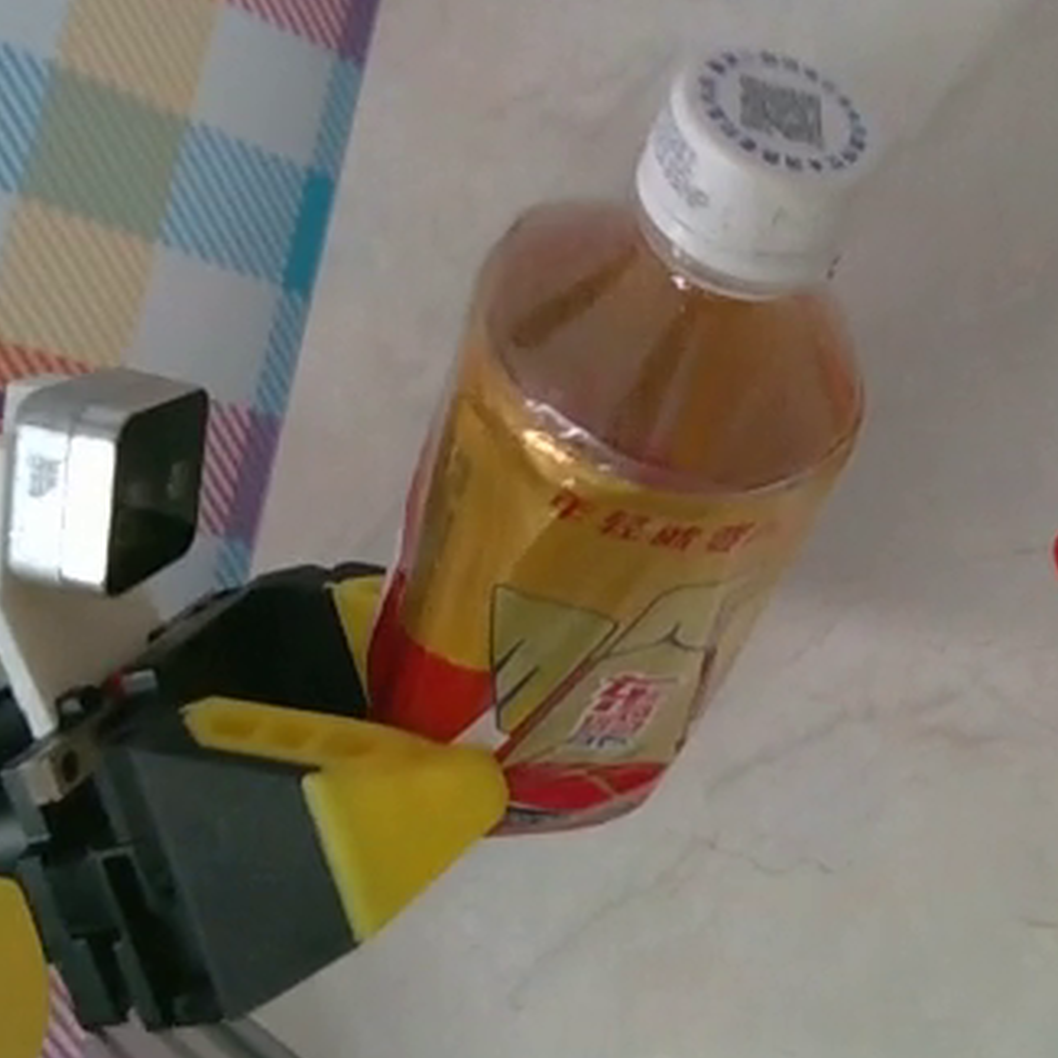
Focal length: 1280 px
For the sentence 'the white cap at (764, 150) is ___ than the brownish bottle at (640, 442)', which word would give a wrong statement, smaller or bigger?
bigger
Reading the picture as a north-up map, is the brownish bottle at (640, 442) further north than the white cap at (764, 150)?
no
